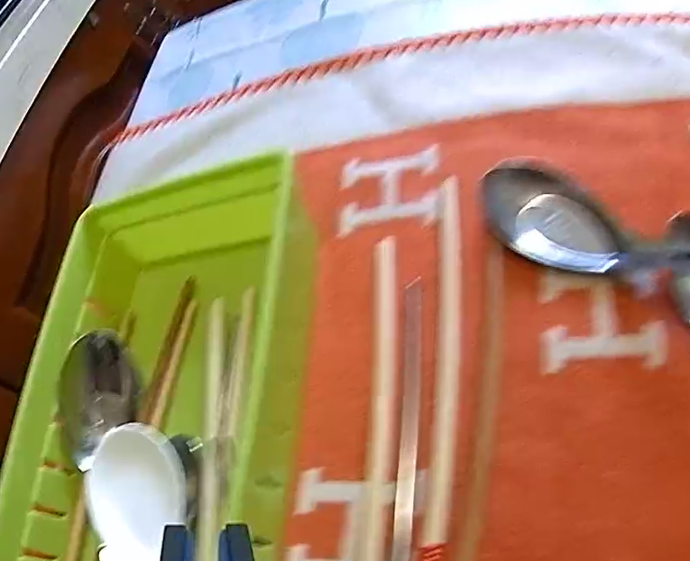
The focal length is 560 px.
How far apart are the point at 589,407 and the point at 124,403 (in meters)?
0.19

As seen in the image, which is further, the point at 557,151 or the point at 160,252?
the point at 160,252

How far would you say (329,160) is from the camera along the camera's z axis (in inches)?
10.89

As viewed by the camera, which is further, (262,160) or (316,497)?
(262,160)

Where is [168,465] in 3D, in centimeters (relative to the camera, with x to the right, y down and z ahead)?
(-6.4, 6.8, 18.8)

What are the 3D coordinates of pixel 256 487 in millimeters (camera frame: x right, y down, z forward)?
(-26, 64, 161)

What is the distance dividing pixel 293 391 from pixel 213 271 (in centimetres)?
8.7

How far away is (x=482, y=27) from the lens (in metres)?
0.29

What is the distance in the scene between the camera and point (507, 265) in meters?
0.21

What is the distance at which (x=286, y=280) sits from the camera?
19.8 cm

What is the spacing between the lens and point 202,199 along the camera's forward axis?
244 millimetres

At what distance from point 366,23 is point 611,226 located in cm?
21.8

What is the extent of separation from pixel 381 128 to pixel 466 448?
0.17 m

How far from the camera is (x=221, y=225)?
0.26 meters

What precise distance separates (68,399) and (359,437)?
0.13 meters

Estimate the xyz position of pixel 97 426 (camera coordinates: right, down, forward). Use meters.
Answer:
(-0.104, 0.060, 0.210)

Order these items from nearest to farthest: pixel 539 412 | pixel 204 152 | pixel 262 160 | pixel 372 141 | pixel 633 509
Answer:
pixel 633 509 < pixel 539 412 < pixel 262 160 < pixel 372 141 < pixel 204 152

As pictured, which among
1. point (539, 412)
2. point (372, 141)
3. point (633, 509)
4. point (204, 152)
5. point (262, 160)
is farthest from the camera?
point (204, 152)

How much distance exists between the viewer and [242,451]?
15.6 cm

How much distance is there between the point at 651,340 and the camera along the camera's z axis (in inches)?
7.04

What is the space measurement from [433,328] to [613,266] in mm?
77

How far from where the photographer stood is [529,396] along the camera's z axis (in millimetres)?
184

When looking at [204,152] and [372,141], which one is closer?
[372,141]
